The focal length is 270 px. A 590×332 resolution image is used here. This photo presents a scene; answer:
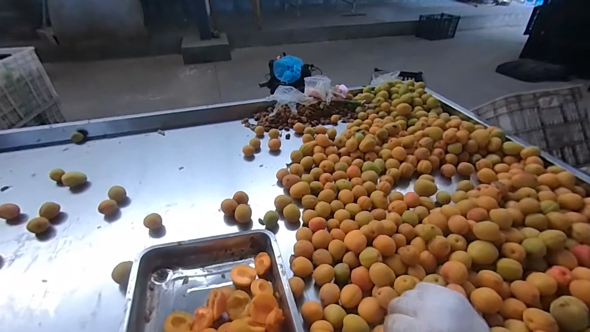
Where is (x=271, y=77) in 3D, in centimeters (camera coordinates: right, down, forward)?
(-13.8, -52.2, 161.3)

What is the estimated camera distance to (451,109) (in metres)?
1.009

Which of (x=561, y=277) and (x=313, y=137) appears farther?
(x=313, y=137)

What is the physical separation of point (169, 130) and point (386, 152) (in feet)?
2.457

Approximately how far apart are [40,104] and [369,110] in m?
1.646

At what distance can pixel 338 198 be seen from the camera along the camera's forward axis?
0.683m

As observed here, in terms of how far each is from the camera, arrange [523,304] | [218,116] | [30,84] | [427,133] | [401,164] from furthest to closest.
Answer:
1. [30,84]
2. [218,116]
3. [427,133]
4. [401,164]
5. [523,304]

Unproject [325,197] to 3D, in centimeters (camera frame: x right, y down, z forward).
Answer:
(7.6, 7.7, 67.6)

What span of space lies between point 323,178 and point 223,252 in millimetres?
315

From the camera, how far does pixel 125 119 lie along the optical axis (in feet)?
3.236

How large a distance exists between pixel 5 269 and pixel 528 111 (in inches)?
55.51

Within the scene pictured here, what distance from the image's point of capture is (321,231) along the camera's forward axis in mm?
587

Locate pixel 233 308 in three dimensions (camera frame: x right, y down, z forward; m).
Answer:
(-0.105, 0.243, 0.469)

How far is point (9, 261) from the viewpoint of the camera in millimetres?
570

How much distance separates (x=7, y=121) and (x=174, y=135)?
0.904m

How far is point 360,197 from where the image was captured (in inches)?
26.42

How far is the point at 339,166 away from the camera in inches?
30.46

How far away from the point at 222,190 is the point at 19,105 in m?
1.301

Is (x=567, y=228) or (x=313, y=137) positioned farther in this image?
(x=313, y=137)

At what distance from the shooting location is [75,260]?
56.8cm

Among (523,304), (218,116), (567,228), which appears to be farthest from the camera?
(218,116)

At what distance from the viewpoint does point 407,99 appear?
1024mm

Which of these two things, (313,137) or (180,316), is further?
(313,137)
